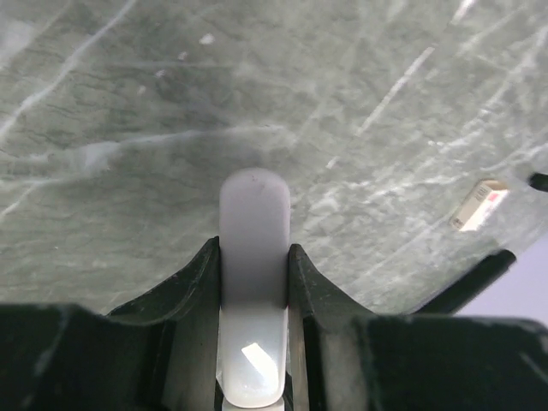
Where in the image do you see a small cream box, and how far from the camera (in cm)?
[479, 205], 31.1 cm

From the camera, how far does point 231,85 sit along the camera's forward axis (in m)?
0.14

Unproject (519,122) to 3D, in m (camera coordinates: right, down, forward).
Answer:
(0.201, -0.070, 0.270)

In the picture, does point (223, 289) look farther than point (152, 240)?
No

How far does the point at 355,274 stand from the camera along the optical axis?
0.31 meters

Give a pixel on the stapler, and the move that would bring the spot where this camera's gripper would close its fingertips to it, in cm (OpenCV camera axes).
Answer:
[253,214], offset (-0.1, -1.5, -2.1)

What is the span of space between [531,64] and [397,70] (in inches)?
4.96

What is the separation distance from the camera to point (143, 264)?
17.7 centimetres

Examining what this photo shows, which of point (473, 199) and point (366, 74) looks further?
point (473, 199)

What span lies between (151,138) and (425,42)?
0.467 feet

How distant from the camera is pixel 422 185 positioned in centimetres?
26.3

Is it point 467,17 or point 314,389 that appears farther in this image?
point 467,17

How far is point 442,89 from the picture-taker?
0.649 ft

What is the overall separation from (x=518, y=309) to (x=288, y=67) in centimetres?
70.5

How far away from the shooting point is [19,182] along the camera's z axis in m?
0.12

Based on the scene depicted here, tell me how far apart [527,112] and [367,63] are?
19.3cm

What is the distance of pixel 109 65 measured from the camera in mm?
110

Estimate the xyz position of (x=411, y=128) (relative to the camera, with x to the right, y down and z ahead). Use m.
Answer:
(0.087, -0.050, 0.209)

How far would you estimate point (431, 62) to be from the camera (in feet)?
0.59
